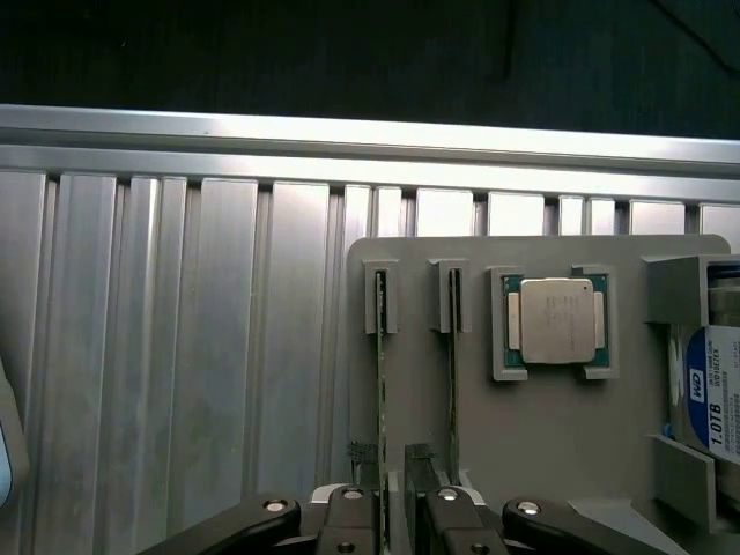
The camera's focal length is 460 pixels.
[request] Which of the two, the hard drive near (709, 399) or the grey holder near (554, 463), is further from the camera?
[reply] The grey holder lies farther out.
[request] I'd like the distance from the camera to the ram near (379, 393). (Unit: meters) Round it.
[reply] Around 0.22m.
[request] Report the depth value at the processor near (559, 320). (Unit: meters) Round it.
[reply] It's 0.23m away.
